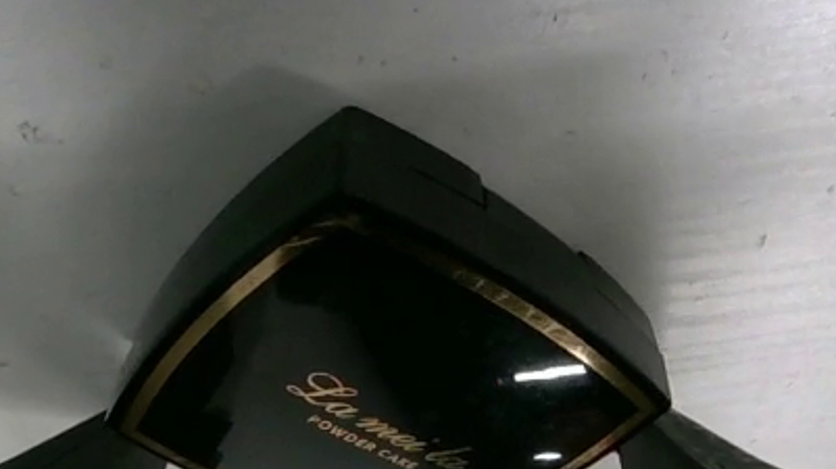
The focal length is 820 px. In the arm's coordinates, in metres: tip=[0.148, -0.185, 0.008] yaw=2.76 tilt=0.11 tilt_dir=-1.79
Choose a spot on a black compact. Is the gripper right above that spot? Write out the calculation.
Black compact: at (397, 407)
Spot straight below the gripper: (390, 413)
Offset right in the image ≈ 0.002 m
Offset up in the image ≈ 0.024 m
Image right, in the arm's axes = (cos(yaw), sin(yaw)) = (cos(2.76), sin(2.76)) = (-0.928, 0.372)
Image up, in the arm's axes = (-sin(yaw), cos(yaw)) = (-0.372, -0.928)
Move = offset right × image right + offset up × image up = 0.002 × (-0.928, 0.372) + 0.024 × (-0.372, -0.928) = (-0.011, -0.022) m
Target = tip + move = (0.148, -0.185) + (-0.011, -0.022) = (0.137, -0.207) m
Distance to move = √((-0.011)² + (-0.022)²) = 0.025 m
Lined up (within 0.02 m)? 0.025 ≥ 0.02, so no
